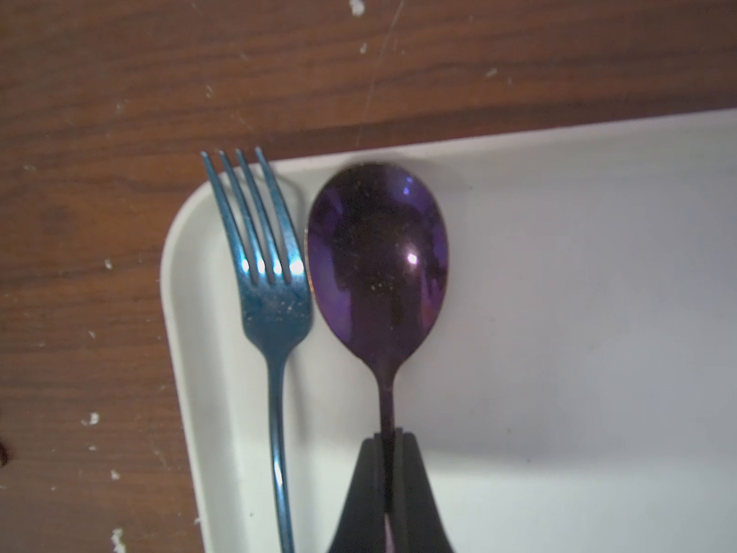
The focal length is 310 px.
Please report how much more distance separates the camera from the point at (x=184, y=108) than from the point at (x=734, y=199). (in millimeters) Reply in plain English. Depth difference is 25mm.
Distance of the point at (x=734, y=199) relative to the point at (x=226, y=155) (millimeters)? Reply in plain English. I'd say 148mm.
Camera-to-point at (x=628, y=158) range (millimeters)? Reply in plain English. 82mm from the camera.
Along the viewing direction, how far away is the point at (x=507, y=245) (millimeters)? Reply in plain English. Maybe 91mm.
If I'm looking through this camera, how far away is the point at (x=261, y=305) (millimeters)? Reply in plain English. Its depth is about 97mm.
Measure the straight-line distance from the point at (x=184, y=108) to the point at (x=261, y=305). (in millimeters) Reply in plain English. My estimate is 69mm.
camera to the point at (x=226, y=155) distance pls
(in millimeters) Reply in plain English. About 105mm.
